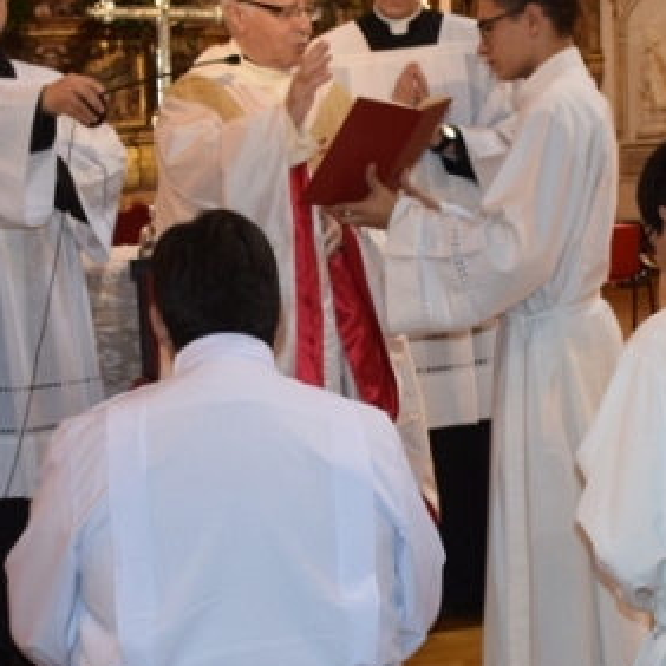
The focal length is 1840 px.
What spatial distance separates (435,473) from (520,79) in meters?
1.60

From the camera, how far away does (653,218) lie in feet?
10.9

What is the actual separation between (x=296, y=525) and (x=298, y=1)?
2.50 m

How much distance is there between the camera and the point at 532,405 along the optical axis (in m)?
4.41

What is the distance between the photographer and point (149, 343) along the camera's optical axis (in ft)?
19.7

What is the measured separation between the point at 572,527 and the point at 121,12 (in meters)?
3.52

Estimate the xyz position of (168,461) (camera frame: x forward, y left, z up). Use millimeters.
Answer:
(2688, 239, -188)

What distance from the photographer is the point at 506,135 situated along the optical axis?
530 cm

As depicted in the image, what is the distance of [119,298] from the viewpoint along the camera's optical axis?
6.12m

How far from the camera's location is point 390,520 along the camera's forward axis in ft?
9.27

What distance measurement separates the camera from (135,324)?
6152mm

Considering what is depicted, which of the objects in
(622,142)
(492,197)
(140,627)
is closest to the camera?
(140,627)

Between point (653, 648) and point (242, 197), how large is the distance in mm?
1971

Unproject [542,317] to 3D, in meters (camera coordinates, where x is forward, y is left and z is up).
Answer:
(4.43, -0.51, 0.04)

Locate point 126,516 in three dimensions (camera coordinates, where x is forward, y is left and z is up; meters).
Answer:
(2.69, 0.30, -0.27)

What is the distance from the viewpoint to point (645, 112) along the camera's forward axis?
16.8 m

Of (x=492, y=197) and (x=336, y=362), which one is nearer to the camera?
(x=492, y=197)

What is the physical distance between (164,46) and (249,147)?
6.64 feet

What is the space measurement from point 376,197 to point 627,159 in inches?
515

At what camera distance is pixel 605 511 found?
3.07 metres

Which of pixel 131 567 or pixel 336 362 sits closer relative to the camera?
pixel 131 567

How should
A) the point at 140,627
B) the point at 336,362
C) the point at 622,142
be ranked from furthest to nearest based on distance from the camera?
1. the point at 622,142
2. the point at 336,362
3. the point at 140,627

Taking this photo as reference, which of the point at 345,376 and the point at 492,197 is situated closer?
the point at 492,197
